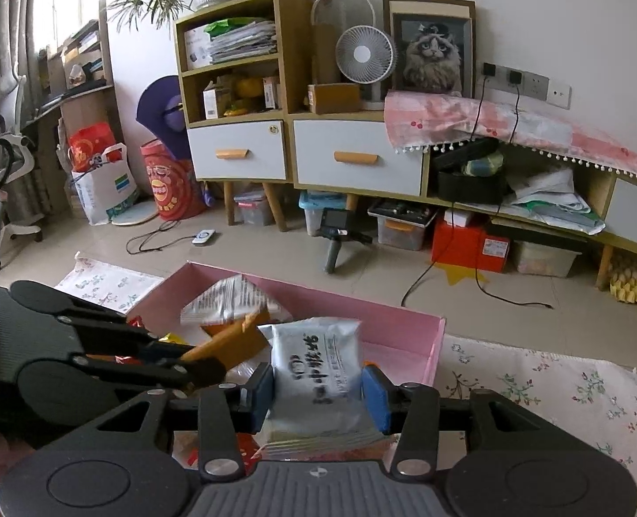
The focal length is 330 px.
Please determine whether the surface at (255,217) is closer to the camera than the floral cloth at (539,378).
Answer: No
Tell me the distance between the camera and the surface at (334,189). In mm, please. Leave out the unit.
Answer: 940
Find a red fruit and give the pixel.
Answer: Red fruit not visible
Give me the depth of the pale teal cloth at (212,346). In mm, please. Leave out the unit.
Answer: Not in this picture
